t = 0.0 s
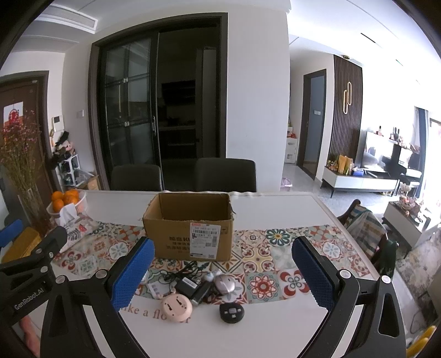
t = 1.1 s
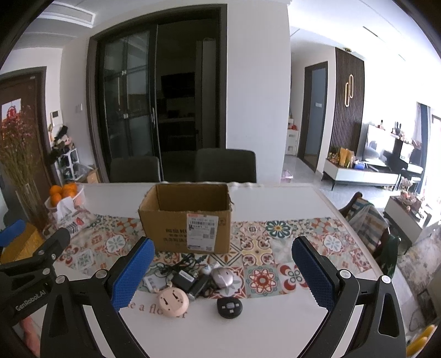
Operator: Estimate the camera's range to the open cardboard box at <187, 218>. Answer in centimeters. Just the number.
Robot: 39.1
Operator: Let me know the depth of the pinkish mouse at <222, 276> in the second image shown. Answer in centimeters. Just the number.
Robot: 36.7
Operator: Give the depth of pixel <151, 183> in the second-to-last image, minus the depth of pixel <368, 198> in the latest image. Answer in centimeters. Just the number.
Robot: -112.6
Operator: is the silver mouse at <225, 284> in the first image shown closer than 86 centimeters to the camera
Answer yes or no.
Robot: yes
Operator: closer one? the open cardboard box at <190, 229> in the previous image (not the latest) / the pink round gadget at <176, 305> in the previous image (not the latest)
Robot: pink round gadget
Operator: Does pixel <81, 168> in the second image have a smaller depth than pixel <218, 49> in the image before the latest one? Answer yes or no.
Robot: no
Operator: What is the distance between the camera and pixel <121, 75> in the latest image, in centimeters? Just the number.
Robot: 127.9
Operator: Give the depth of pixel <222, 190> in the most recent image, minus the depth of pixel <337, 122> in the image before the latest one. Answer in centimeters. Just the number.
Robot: -163.5
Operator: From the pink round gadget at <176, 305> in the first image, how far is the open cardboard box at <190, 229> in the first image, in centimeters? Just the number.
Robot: 19.0
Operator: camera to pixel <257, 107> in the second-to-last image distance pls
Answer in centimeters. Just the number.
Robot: 143.7
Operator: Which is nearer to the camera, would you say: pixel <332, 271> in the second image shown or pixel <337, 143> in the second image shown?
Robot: pixel <332, 271> in the second image shown
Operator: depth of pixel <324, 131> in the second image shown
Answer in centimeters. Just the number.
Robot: 243.0
